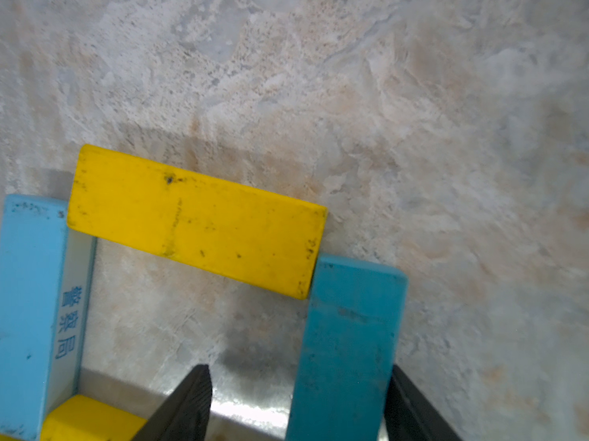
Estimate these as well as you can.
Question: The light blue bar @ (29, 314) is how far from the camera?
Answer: 10.2 cm or so.

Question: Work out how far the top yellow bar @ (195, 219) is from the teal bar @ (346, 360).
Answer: Estimated: 6.6 cm.

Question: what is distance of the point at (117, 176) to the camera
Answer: Close to 9.5 cm.

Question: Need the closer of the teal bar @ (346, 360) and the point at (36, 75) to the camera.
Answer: Looks like the teal bar @ (346, 360).

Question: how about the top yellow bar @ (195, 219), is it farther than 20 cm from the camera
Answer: nope

